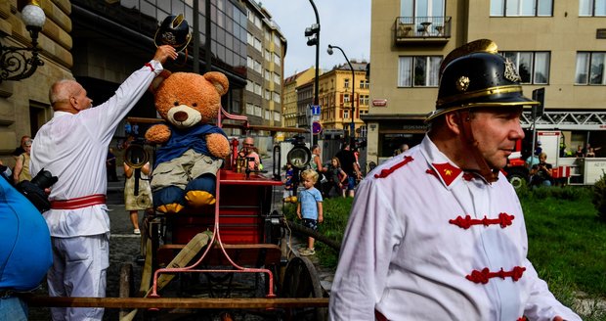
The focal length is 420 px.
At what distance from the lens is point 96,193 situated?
3018mm

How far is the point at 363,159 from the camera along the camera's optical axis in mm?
25797

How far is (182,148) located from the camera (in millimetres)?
3639

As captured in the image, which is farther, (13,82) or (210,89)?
(13,82)

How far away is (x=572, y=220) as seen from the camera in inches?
335

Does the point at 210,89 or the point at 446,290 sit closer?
the point at 446,290

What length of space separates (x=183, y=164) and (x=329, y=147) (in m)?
24.5

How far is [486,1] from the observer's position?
869 inches

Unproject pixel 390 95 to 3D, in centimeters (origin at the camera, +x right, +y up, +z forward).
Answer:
(479, 356, 2319)

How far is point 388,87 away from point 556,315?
22400 mm

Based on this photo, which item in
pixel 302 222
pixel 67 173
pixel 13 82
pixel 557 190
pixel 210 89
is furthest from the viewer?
pixel 557 190

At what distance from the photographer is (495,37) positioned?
22.5 metres

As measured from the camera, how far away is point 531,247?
255 inches

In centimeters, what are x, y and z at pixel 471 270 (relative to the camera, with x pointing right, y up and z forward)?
(58, -38, 145)

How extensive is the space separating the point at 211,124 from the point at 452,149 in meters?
2.79

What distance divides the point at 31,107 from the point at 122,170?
1181 cm

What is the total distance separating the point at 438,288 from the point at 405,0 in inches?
947

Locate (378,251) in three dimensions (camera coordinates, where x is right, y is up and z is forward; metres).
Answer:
(0.25, -0.30, 1.42)

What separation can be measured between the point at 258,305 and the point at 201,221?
1811 millimetres

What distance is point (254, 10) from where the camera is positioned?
171 ft

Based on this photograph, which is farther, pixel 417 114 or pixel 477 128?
pixel 417 114

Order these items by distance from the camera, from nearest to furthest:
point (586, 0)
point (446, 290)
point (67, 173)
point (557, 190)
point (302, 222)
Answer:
point (446, 290)
point (67, 173)
point (302, 222)
point (557, 190)
point (586, 0)

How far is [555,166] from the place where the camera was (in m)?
16.9
